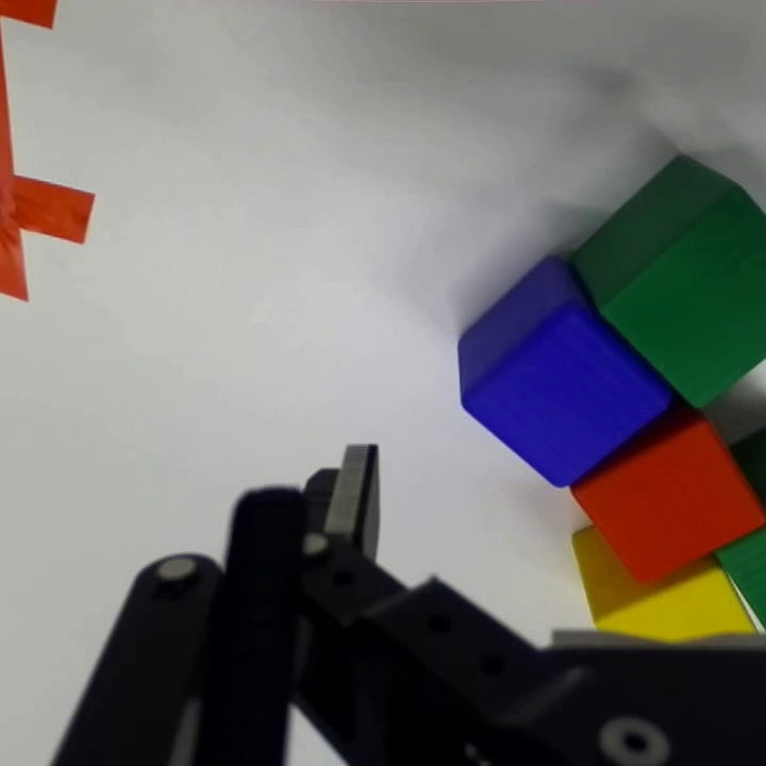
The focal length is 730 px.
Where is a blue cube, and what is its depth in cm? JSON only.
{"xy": [569, 389], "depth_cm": 22.4}
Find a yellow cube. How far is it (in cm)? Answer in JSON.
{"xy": [677, 606], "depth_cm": 26.2}
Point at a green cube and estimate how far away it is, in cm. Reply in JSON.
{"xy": [714, 293], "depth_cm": 20.9}
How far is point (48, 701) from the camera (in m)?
0.358
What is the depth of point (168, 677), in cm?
8.5
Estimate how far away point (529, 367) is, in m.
0.220
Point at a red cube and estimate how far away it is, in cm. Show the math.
Pixel: (671, 494)
Edges: (605, 540), (732, 459)
Size in pixels = √((732 − 605)² + (540 − 459)²) = 151 px
Real size ≈ 5.0 cm
Depth = focal length × real size ÷ size in pixels = 730 × 5.0 ÷ 151 = 24.2 cm
